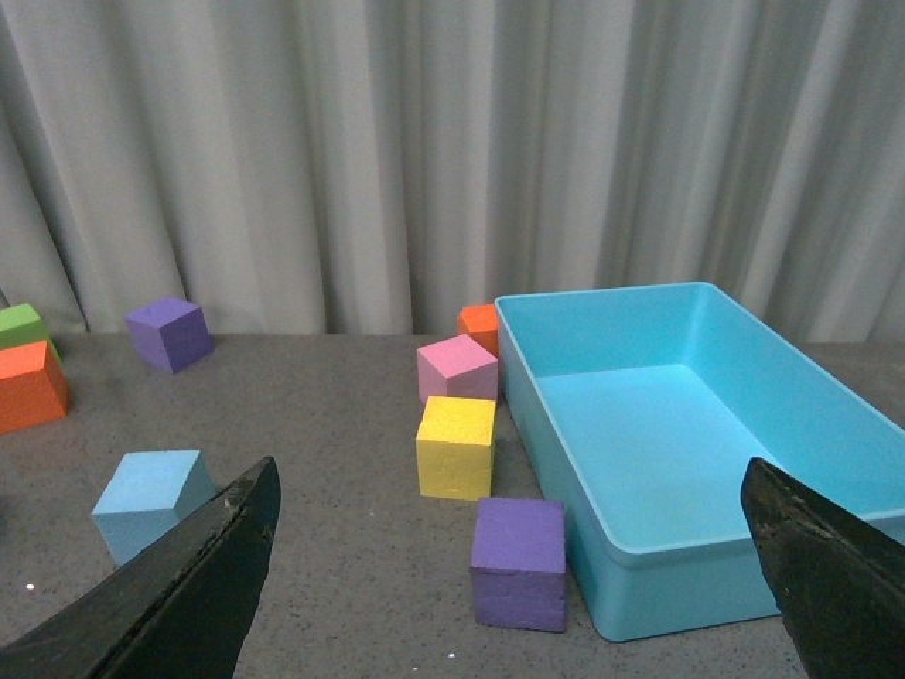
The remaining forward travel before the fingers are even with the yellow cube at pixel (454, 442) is 0.255 metres.
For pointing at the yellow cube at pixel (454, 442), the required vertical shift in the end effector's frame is down.
